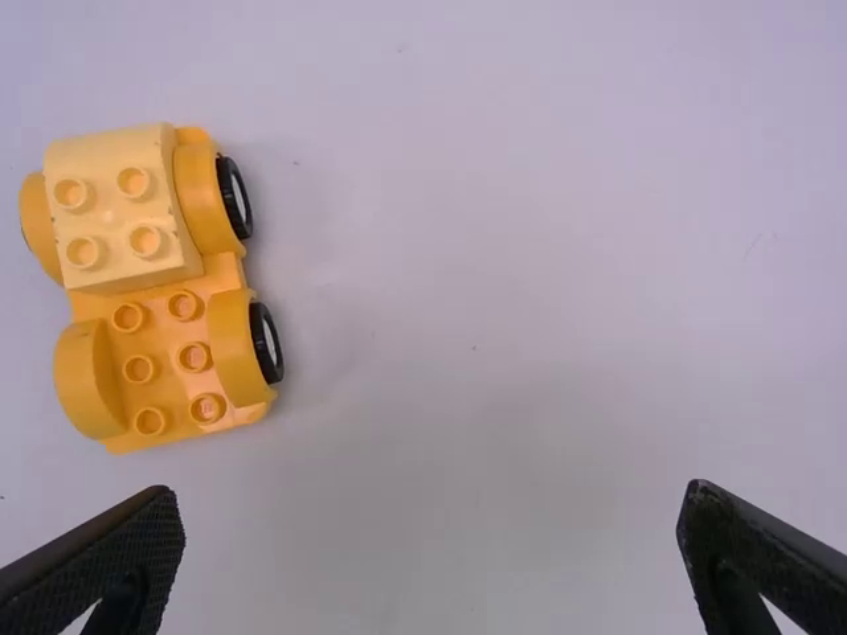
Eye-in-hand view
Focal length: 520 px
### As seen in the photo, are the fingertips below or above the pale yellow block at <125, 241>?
Below

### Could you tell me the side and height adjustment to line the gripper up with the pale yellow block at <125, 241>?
Left: 3.2 inches / up: 1.3 inches

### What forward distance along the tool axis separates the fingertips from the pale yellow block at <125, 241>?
2.5 inches

